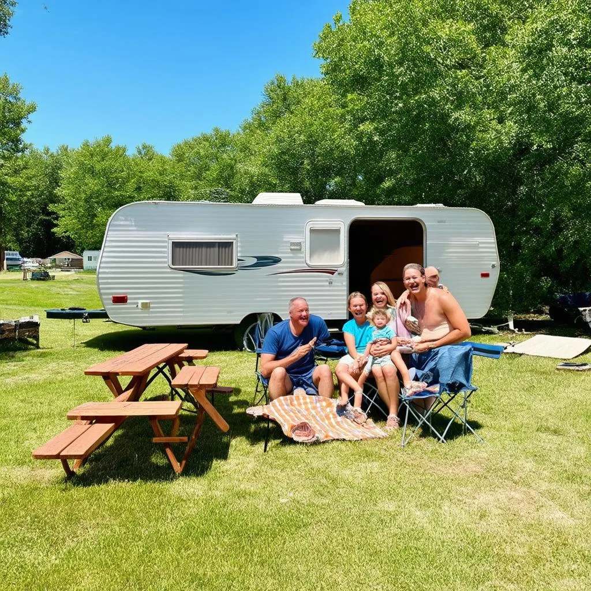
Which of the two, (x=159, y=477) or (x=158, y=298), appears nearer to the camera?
(x=159, y=477)

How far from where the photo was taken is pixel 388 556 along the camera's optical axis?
8.40 feet

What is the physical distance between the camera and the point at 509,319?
10383 mm

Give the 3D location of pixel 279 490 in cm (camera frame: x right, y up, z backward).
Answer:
(-10, -123, -332)

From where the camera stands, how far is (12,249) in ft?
170

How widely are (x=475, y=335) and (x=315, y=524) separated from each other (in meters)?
7.67

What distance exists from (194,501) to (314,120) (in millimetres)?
17117

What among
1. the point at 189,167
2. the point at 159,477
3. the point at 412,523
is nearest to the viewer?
the point at 412,523

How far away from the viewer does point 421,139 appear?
37.9 feet

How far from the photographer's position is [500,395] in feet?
18.4

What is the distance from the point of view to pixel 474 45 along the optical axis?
12250 millimetres

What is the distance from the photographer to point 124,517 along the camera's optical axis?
2936 mm

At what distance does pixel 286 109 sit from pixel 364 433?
26.2 m

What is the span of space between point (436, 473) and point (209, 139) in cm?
3291

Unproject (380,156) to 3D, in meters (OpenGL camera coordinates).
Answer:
(2.22, 3.66, -13.81)

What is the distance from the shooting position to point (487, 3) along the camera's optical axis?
543 inches

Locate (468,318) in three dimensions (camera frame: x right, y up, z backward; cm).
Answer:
(304, -40, -921)

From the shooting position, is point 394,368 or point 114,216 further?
point 114,216

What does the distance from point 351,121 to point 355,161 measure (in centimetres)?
109

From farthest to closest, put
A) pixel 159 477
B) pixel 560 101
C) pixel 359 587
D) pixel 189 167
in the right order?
pixel 189 167 → pixel 560 101 → pixel 159 477 → pixel 359 587

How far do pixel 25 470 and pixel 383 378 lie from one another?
2.80 metres

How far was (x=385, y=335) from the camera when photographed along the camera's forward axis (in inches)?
183
